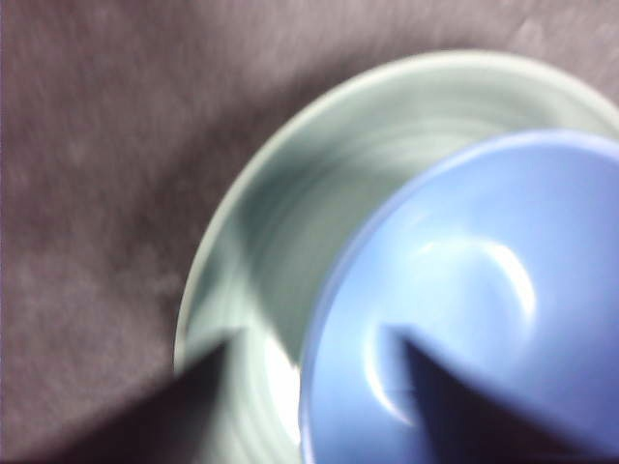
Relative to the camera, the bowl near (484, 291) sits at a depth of 17.7 centimetres.
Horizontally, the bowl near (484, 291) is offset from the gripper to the right.
